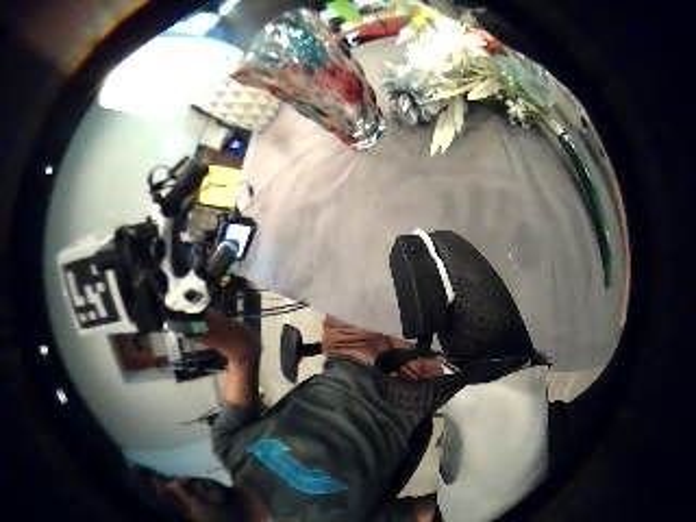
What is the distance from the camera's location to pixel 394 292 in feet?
0.777

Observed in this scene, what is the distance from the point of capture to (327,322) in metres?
0.540

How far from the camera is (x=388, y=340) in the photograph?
1.402ft

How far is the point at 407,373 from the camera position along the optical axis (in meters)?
0.370

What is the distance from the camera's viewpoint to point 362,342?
1.435 ft

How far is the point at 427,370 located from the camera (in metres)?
0.352
